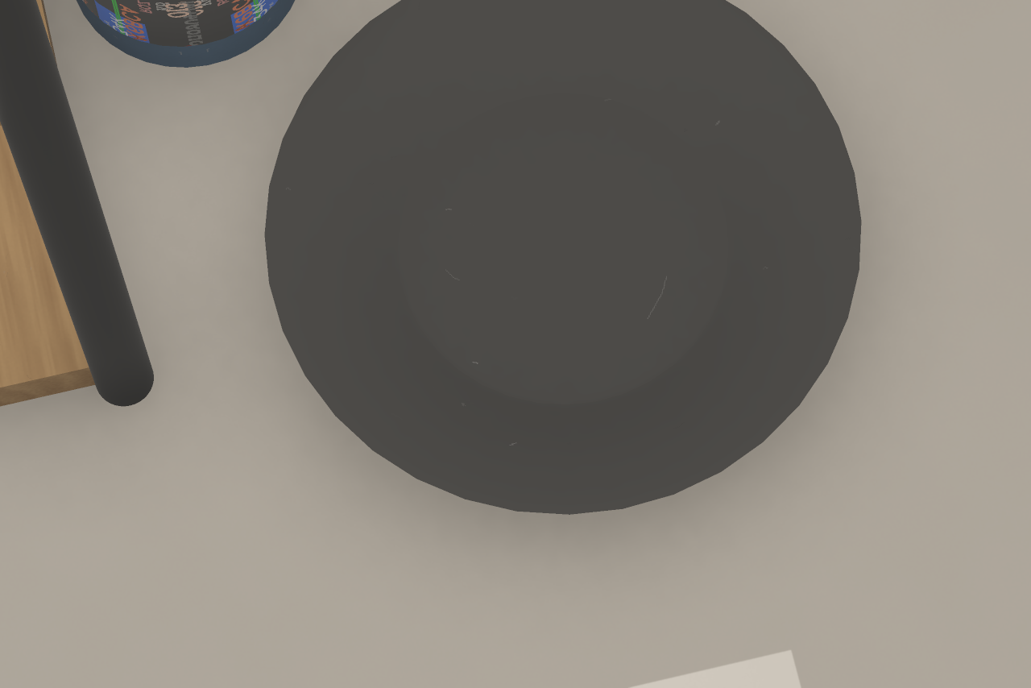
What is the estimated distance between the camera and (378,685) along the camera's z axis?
106.9cm

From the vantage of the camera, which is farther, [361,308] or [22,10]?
[361,308]

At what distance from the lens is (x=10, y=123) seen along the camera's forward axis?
904 millimetres

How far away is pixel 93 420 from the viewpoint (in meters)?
1.093

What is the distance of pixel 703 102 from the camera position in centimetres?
111.0

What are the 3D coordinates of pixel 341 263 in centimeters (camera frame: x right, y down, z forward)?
(-4.6, -2.2, 109.4)

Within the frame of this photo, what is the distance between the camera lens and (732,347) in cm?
108.8

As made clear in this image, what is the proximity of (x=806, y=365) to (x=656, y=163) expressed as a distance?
0.246ft

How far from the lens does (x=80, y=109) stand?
112.2 cm

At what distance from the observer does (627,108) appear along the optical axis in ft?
3.659

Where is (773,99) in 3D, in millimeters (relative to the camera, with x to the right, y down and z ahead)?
(70, -66, 1103)

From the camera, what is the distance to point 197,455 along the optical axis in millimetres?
1090

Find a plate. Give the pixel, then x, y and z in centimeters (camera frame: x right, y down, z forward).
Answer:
(563, 244), at (1.3, -2.7, 110.3)

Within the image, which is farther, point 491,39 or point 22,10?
point 491,39

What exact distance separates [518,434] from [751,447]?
62 mm

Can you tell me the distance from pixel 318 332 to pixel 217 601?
0.249 feet

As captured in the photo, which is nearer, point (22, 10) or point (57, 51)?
point (22, 10)

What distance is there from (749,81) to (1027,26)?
3.22 inches
